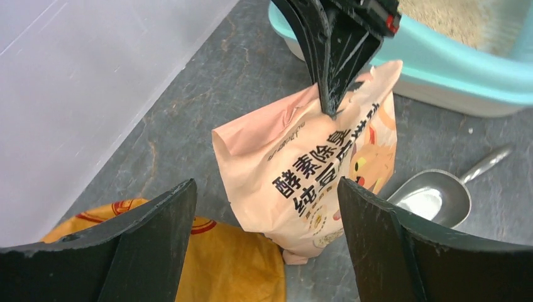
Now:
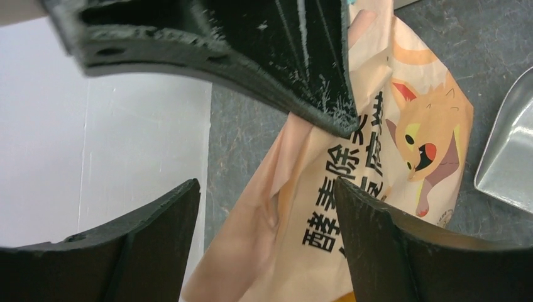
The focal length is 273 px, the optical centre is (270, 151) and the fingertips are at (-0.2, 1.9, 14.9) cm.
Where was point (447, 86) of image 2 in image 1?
[391, 150]
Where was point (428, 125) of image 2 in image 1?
[369, 166]
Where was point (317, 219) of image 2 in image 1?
[289, 175]
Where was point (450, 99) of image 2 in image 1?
[387, 159]
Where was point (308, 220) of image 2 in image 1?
[282, 172]
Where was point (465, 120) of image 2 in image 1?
[385, 178]
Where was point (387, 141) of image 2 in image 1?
[348, 157]
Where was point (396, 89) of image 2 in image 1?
[369, 131]
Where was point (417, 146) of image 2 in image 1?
[357, 174]
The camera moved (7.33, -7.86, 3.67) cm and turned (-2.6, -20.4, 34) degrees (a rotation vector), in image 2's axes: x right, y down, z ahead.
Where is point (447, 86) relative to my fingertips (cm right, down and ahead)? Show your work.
In image 1: (391, 150)
Lens distortion: small
Without the rotation = (391, 150) rotated by (2.6, 20.4, -34) degrees = (497, 17)
Parallax in y = 17 − 86 = -69 px
Pixels from centre = 17 − 151 = -134 px
Depth = (focal length × move down − pixels from centre × move ahead) ÷ parallax = (273 × (-7.86) − (-134) × 3.67) ÷ (-69) = (-2145.78 − (-491.78)) ÷ (-69) = -1654 ÷ (-69) = 24.0 cm
Right of the camera ≈ 15.8 cm
Down from the camera ≈ -5.8 cm
Offset = (right, down, depth) − fingertips = (15.8, -5.8, 24.0) − (-0.2, 1.9, 14.9) = (16.0, -7.7, 9.1) cm
Between the fingers? no
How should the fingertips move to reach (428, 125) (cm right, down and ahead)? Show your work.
In image 1: (369, 166)
Lens distortion: small
Without the rotation = (369, 166) rotated by (2.6, 20.4, -34) degrees = (480, 52)
Parallax in y = 52 − 125 = -73 px
Pixels from centre = 52 − 151 = -99 px
Depth = (focal length × move down − pixels from centre × move ahead) ÷ parallax = (273 × (-7.86) − (-99) × 3.67) ÷ (-73) = (-2145.78 − (-363.33)) ÷ (-73) = -1782.45 ÷ (-73) = 24.4 cm
Right of the camera ≈ 14.3 cm
Down from the camera ≈ -2.4 cm
Offset = (right, down, depth) − fingertips = (14.3, -2.4, 24.4) − (-0.2, 1.9, 14.9) = (14.5, -4.3, 9.5) cm
Between the fingers? no
